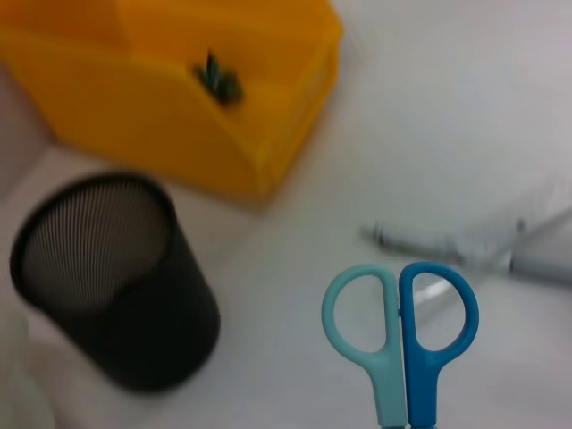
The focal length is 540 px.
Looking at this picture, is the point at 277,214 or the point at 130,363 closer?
the point at 130,363

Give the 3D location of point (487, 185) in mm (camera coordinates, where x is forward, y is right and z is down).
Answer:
(378, 143, -22)

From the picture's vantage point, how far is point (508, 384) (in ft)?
0.983

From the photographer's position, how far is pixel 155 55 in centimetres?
48.8

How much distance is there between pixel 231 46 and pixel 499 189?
0.232 meters

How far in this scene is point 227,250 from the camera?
1.244 ft

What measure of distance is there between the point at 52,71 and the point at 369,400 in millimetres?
288

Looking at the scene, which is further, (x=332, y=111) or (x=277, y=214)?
(x=332, y=111)

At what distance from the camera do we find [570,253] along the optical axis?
34.0 centimetres

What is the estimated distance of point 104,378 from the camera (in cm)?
33.7

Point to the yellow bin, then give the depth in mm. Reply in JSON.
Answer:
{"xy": [180, 134], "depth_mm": 353}

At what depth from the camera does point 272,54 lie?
0.427 meters

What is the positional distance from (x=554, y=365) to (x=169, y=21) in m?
0.373

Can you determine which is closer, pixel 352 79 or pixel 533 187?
pixel 533 187

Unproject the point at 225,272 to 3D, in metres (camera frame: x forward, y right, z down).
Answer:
(0.369, -0.037, 0.038)

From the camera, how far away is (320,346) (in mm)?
328

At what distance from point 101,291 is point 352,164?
197 millimetres

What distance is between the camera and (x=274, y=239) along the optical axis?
378 mm
